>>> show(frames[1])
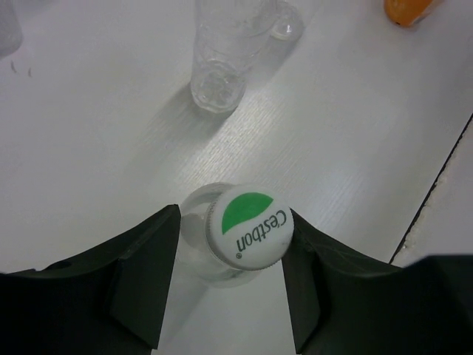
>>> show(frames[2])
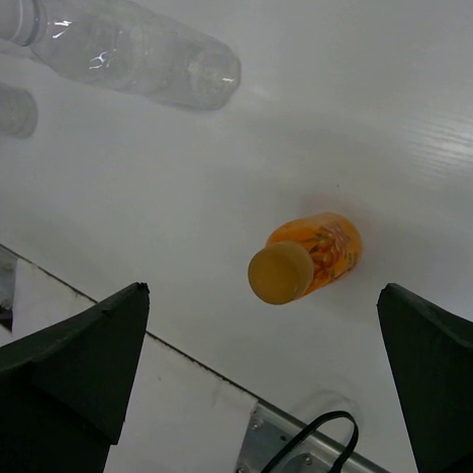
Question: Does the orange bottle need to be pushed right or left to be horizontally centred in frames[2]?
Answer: left

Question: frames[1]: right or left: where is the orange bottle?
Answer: right

